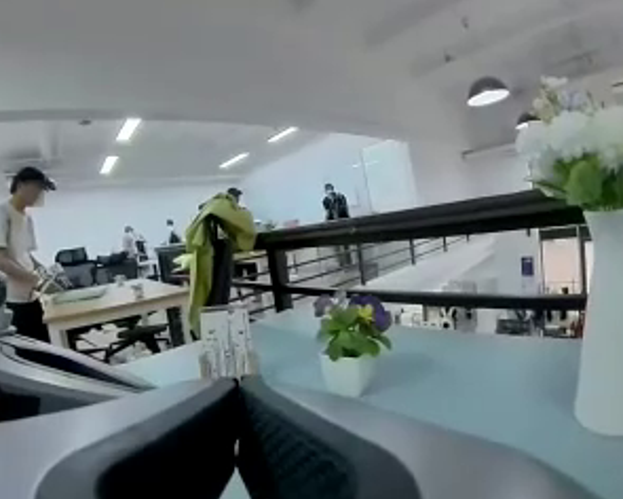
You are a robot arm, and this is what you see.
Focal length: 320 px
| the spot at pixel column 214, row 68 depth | 2.6 metres |
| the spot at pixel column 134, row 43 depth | 2.1 metres |
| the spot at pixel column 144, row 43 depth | 2.1 metres |
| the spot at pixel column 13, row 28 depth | 1.4 metres |
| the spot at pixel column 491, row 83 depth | 3.2 metres |
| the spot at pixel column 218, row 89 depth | 2.6 metres |
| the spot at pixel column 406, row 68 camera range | 4.4 metres |
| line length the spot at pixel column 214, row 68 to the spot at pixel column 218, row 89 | 0.2 metres |
